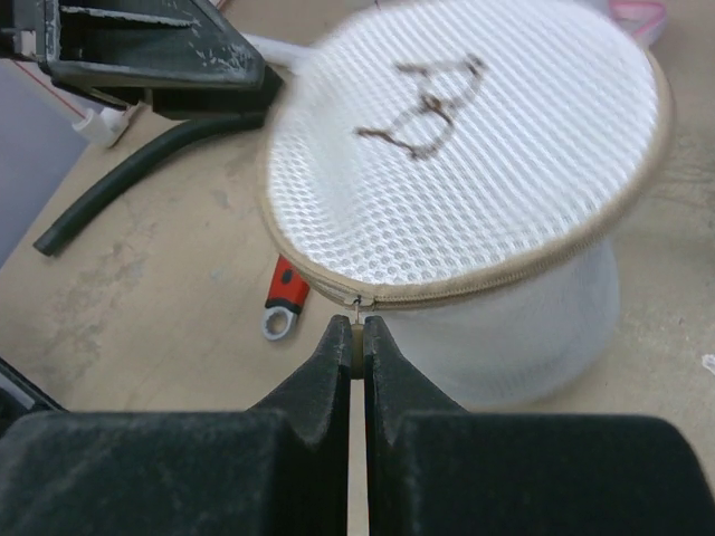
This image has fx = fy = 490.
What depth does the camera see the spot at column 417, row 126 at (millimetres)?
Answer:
approximately 182 mm
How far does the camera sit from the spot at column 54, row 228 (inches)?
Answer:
approximately 22.5 in
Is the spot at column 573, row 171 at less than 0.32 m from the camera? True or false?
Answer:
true
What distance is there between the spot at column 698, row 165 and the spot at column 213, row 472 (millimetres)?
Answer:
approximately 415 mm
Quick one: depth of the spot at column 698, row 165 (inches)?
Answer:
approximately 13.6 in
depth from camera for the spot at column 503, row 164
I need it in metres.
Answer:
approximately 0.162 m
